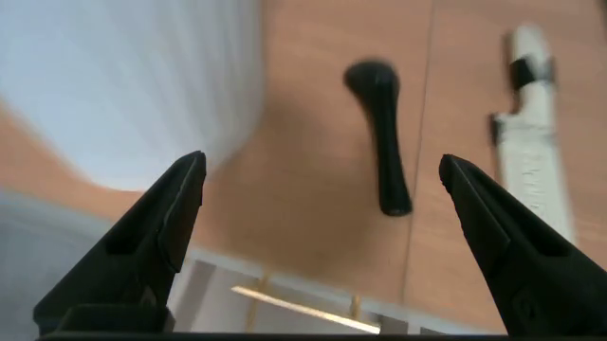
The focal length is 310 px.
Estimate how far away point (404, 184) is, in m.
0.211
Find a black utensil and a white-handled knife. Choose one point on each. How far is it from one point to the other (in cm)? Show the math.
Black utensil: pixel (381, 133), depth ≈ 22.3 cm
White-handled knife: pixel (536, 162), depth ≈ 22.6 cm
Gap across the image ≈ 11.5 cm
Depth gap = 22.6 − 22.3 = 0.3 cm
Straight-line distance = √(gap across the image² + depth gap²) = √(11.5² + 0.3²) = 11.5 cm
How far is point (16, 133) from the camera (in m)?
0.210
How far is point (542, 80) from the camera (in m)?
0.273
